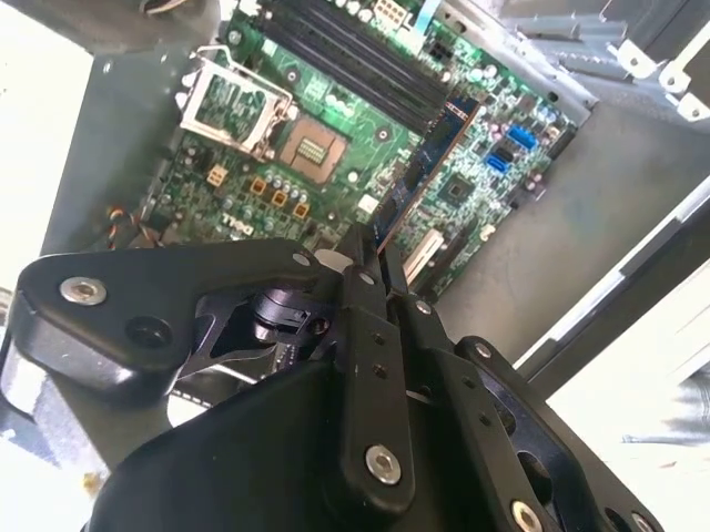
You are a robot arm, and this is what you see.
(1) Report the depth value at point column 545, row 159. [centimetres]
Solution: 32.8 centimetres
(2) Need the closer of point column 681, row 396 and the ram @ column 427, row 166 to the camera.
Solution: the ram @ column 427, row 166
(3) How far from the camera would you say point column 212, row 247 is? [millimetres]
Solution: 97 millimetres
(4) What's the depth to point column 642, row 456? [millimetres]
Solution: 843 millimetres
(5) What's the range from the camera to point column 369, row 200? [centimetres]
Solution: 34.6 centimetres
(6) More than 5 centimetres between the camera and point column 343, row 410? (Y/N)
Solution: Y
